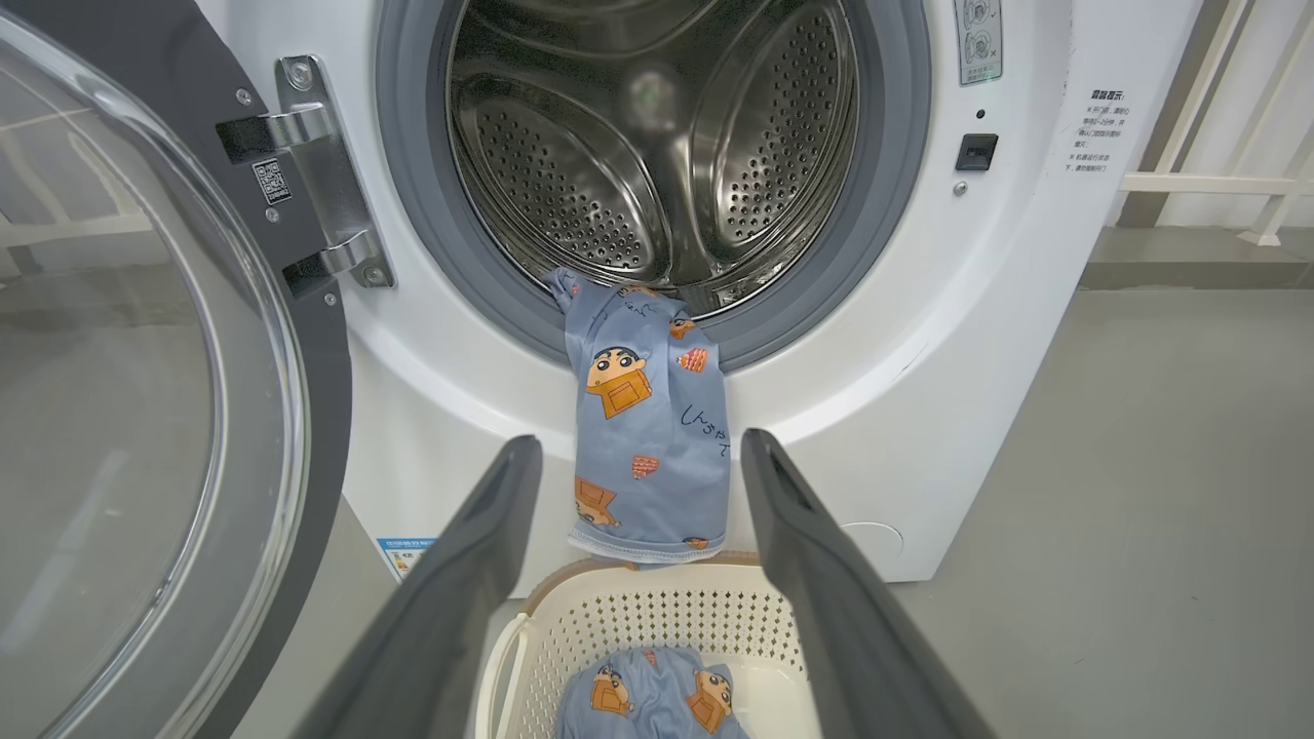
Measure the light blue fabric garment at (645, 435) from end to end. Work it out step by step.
Physical span ≈ 22.3 cm
Edge pixels: (634, 288), (655, 563)
Span in the image = sqrt((655 - 634)^2 + (563 - 288)^2) = 276 px
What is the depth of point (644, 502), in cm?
38.2
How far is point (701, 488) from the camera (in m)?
0.394
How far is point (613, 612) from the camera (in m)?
0.467
